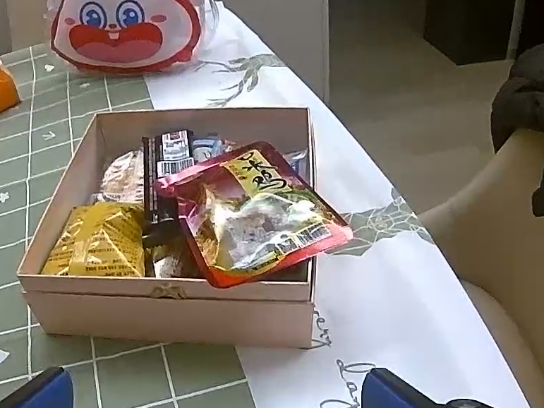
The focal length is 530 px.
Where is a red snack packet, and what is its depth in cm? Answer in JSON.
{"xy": [251, 214], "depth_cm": 34.9}
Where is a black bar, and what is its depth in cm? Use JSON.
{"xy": [163, 183], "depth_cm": 39.2}
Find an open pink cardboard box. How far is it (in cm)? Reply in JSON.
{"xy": [173, 314], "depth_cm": 34.9}
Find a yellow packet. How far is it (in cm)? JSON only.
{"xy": [99, 243], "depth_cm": 36.8}
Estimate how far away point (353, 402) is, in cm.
32.6
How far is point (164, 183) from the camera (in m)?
0.392
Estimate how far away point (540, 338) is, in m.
0.640
